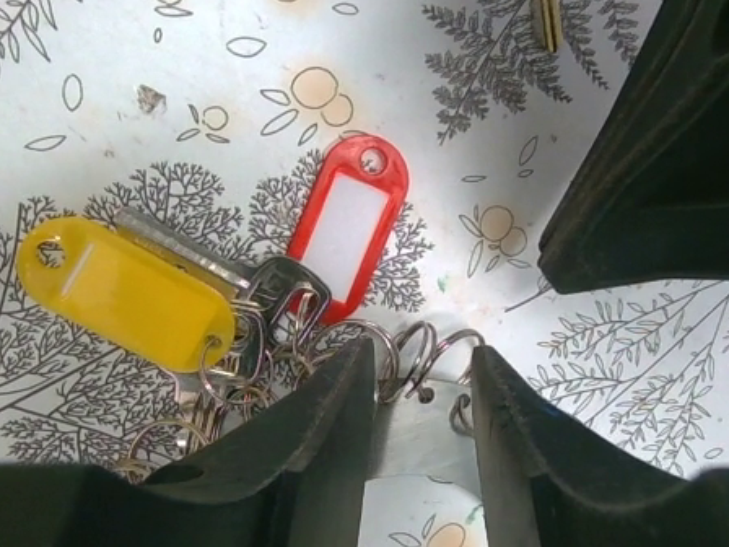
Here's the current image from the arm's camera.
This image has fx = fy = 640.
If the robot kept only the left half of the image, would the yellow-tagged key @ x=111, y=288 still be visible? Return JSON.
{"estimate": "yes"}
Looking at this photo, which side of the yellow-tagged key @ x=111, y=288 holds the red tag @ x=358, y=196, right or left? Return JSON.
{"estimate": "right"}
